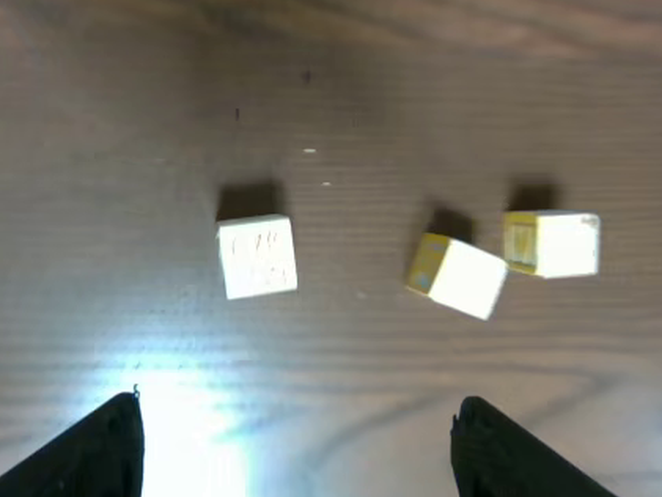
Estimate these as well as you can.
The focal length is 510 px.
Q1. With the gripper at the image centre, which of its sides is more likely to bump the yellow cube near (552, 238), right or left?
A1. right

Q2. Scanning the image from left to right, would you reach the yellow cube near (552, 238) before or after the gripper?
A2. after

